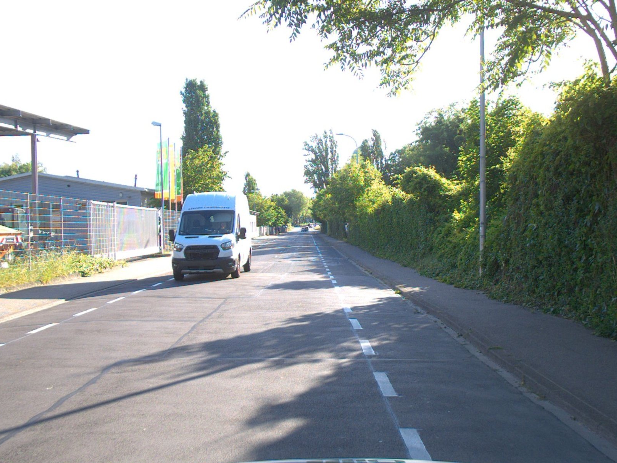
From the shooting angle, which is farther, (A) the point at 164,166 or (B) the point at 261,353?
(A) the point at 164,166

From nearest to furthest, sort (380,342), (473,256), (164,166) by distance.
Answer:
(380,342), (473,256), (164,166)

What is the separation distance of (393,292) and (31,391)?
1081cm

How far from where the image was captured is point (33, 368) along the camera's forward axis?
7.28 metres

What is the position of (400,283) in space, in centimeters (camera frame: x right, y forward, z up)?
(257, 1731, -139)

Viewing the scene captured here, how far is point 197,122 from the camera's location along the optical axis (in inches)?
2186

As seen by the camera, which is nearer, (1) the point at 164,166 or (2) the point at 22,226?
(2) the point at 22,226

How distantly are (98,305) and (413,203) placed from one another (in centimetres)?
1435

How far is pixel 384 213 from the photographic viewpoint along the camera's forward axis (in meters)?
32.8

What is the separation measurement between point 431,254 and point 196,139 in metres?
37.7

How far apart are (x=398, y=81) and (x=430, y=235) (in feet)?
42.0

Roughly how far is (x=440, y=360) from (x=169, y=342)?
381 cm

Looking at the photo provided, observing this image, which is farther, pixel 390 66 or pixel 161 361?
pixel 390 66

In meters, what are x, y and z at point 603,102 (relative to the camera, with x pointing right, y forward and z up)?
(3.90, 8.15, 1.62)

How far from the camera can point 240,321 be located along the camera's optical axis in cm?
1061

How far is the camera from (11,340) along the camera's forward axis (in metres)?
9.58

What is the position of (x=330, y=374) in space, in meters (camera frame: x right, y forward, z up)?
(0.24, 6.80, -1.49)

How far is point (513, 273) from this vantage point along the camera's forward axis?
42.9 ft

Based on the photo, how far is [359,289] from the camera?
52.8ft

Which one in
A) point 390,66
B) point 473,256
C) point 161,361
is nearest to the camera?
point 161,361

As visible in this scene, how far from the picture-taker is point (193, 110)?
56.5 meters

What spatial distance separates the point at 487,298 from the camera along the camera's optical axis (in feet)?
41.8

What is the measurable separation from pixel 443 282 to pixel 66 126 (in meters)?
16.8
